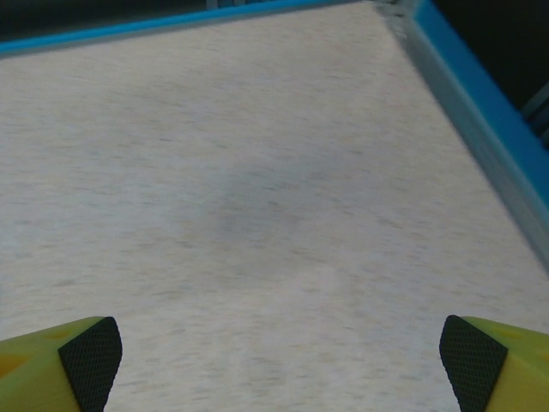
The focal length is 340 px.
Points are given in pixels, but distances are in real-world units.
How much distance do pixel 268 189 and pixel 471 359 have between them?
250mm

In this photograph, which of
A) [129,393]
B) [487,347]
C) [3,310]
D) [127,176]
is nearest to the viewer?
[487,347]

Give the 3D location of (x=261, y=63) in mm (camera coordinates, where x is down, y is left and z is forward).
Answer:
(-169, 17, 389)

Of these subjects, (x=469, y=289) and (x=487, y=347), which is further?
(x=469, y=289)

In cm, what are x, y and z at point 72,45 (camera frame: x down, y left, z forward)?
(-19.3, 24.0, 39.2)

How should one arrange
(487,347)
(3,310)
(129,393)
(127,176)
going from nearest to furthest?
(487,347) < (129,393) < (3,310) < (127,176)

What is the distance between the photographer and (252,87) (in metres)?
0.372

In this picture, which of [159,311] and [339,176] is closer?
[159,311]

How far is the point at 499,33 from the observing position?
381 mm

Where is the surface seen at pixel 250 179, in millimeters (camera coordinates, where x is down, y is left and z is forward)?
(-28, 24, 321)

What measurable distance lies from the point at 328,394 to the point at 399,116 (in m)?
0.281

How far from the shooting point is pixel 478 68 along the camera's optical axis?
0.412m

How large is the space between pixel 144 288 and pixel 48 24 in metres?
0.363

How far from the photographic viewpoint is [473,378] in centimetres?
7.8

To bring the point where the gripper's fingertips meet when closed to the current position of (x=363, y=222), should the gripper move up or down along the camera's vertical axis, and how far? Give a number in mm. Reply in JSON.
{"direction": "up", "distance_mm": 23}

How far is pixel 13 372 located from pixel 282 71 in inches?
14.87

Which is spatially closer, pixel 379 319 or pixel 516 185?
pixel 379 319

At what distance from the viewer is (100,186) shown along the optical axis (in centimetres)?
31.2

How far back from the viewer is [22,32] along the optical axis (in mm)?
407

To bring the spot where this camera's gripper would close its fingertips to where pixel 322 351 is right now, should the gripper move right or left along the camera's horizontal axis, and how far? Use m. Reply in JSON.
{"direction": "right", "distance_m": 0.034}

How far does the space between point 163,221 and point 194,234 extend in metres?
0.031

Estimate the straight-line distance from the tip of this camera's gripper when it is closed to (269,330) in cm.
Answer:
18.0

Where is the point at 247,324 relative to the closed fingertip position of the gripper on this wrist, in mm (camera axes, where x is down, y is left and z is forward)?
(56, 24, 171)

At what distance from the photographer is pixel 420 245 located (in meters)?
0.298

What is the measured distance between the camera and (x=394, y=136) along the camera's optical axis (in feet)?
1.149

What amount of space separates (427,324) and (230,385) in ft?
0.531

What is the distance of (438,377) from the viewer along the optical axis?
0.827ft
